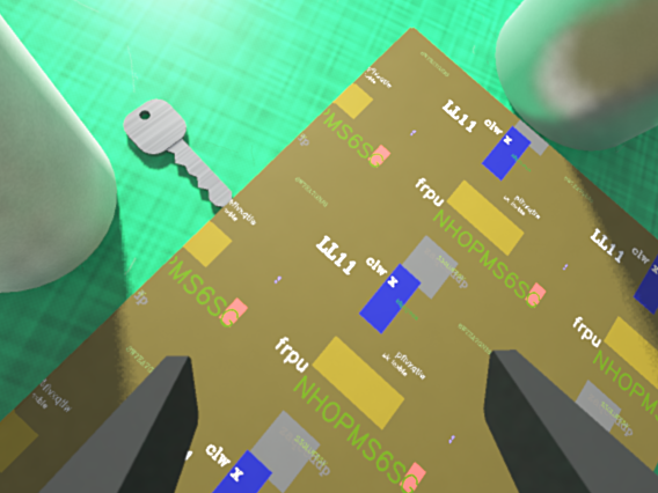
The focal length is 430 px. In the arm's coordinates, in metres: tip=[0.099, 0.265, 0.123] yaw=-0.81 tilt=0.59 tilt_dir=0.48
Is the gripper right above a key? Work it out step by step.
Key: pixel (170, 139)
Going straight down, the gripper lands at: (309, 368)
Error right in the picture ≈ -0.049 m
Error up in the picture ≈ 0.082 m
Picture right, in the arm's axes = (cos(yaw), sin(yaw)) = (cos(-0.81), sin(-0.81)) = (0.689, -0.724)
Picture up, in the arm's axes = (-sin(yaw), cos(yaw)) = (0.724, 0.689)
Move = error right × picture right + error up × picture up = -0.049 × (0.689, -0.724) + 0.082 × (0.724, 0.689) = (0.026, 0.092) m
New position = tip + move = (0.099, 0.265) + (0.026, 0.092) = (0.125, 0.357) m
Distance to move = √(0.026² + 0.092²) = 0.096 m
Lined up (within 0.02 m)? 0.096 ≥ 0.02, so no
